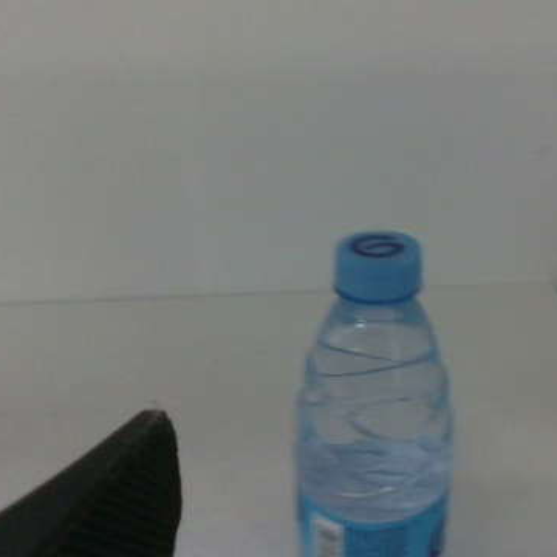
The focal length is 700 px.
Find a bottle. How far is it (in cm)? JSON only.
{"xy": [345, 438], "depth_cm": 26.9}
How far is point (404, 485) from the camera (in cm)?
27.2
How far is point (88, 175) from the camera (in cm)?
50.2
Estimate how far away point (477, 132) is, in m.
0.506
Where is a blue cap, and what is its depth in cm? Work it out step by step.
Pixel: (379, 256)
Edge pixels: (336, 266), (421, 266)
Span in pixels = 421 - 336 = 85 px
Physical span: about 3.1 cm
Depth = focal length * physical span / span in pixels = 700 * 3.1 / 85 = 25.5 cm
